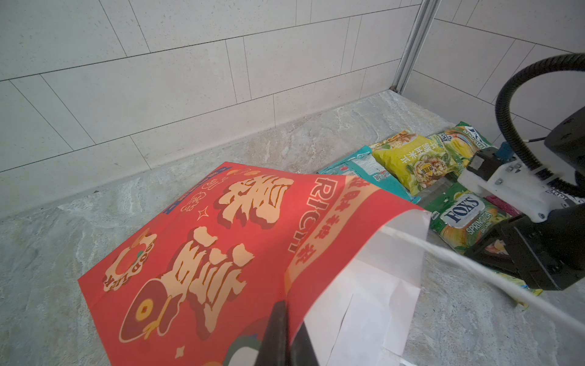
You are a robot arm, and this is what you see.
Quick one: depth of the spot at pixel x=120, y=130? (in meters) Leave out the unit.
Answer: 0.406
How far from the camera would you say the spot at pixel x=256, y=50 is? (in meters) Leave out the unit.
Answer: 0.437
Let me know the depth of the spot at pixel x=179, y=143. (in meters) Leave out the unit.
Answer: 0.479
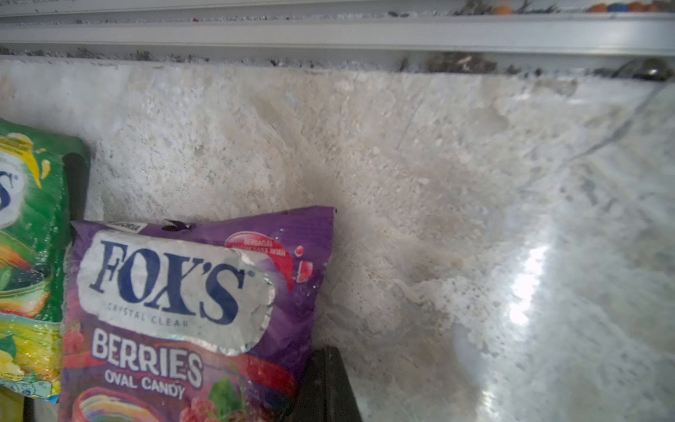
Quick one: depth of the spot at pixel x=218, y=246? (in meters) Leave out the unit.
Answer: 0.085
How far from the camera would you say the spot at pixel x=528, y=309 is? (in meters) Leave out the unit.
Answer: 0.075
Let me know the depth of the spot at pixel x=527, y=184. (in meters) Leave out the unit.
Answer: 0.073
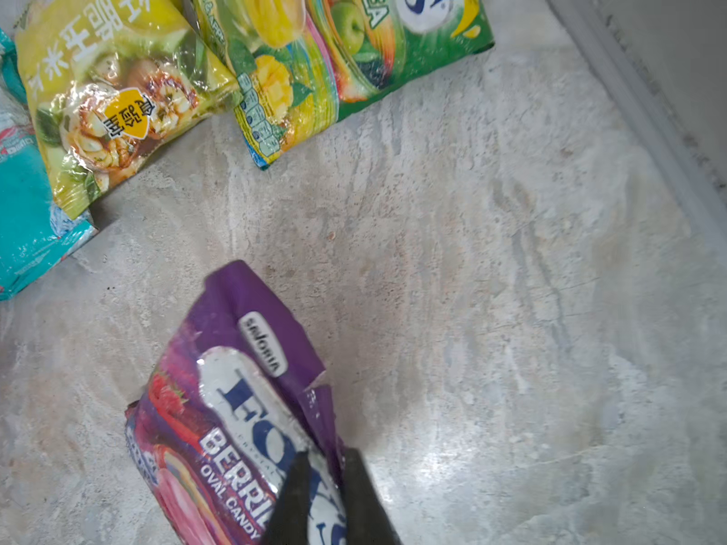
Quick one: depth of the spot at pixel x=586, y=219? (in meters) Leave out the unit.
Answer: 0.192
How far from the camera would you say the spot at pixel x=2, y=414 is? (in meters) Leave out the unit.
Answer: 0.181
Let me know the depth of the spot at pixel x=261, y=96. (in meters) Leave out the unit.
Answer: 0.176
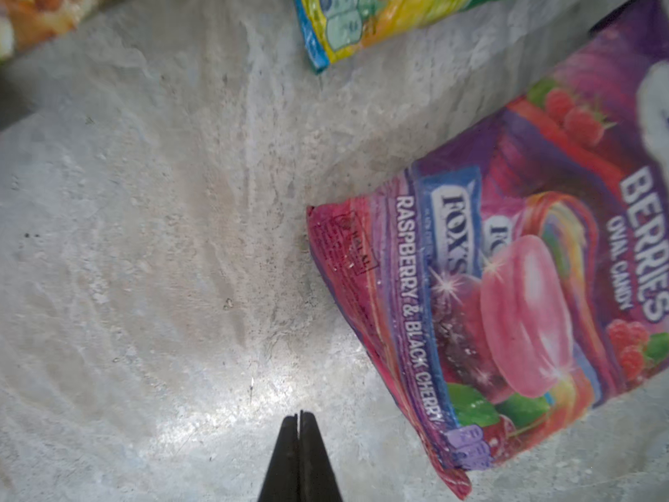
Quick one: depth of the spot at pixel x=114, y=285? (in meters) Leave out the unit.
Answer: 0.110
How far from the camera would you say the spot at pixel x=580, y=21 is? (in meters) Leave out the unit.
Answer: 0.129
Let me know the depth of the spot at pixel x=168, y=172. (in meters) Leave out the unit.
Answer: 0.109
